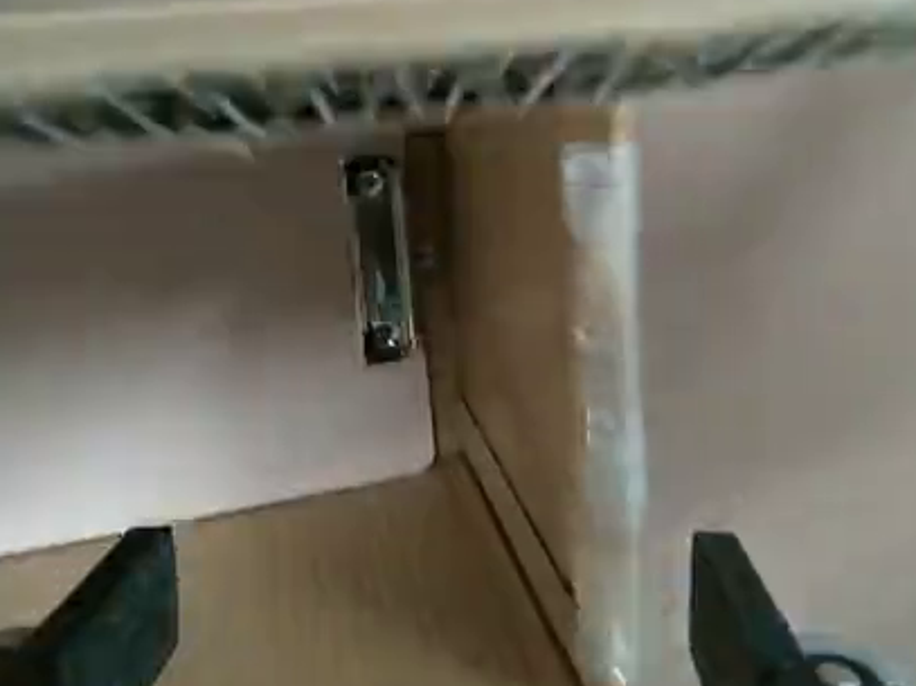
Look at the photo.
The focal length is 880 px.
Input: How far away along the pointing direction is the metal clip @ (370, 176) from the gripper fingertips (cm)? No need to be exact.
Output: 25
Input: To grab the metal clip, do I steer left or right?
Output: left
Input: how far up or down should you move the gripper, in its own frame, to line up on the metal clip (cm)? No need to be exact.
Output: 6 up
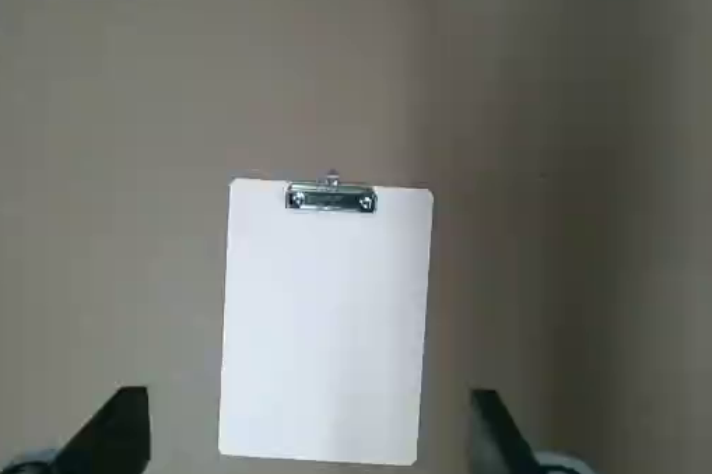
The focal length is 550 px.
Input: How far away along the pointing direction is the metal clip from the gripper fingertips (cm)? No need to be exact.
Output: 45
